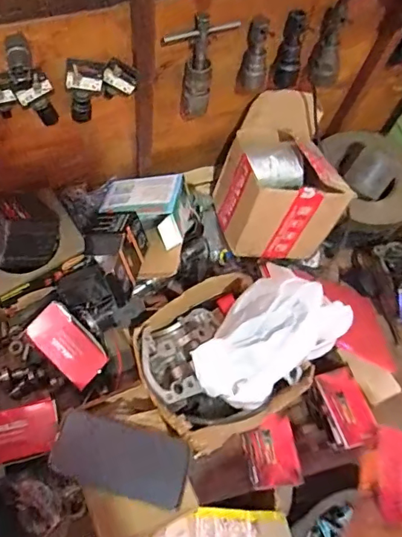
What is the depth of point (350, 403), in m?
0.650
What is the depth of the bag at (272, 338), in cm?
59.5
